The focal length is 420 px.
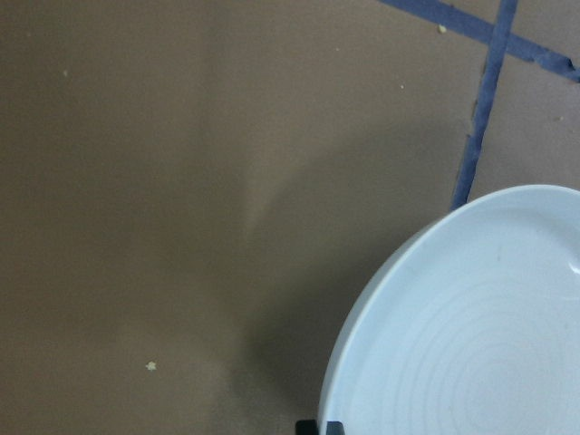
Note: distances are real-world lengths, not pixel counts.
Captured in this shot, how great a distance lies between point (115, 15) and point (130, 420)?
0.154 m

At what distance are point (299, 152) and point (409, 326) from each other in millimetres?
92

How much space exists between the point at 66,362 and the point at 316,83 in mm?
146

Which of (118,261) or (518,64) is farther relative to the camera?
(518,64)

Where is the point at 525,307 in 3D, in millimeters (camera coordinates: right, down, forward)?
(116, 43, 208)

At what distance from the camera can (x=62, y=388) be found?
6.28 inches

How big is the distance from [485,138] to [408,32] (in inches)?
2.54

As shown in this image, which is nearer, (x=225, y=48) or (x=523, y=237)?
(x=225, y=48)

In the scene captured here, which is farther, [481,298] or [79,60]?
[481,298]

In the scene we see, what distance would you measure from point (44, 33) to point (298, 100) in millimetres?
92

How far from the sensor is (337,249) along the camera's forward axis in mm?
188

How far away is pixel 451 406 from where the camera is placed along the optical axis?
0.657 feet

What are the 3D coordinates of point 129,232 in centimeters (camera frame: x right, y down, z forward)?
(-6.1, 0.5, 15.9)

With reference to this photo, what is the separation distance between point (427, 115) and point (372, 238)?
0.202 ft

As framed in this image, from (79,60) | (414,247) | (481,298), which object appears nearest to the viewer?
(79,60)

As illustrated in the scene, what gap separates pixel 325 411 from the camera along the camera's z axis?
6.56 inches

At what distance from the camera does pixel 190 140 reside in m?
0.161

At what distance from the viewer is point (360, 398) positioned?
0.184m

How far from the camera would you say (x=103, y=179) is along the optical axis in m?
0.153

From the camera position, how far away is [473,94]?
0.199 meters

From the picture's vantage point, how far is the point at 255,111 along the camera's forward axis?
0.167 m

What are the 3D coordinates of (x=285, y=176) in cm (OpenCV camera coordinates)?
(-0.2, -1.8, 17.5)

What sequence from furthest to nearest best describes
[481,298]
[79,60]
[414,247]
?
1. [481,298]
2. [414,247]
3. [79,60]
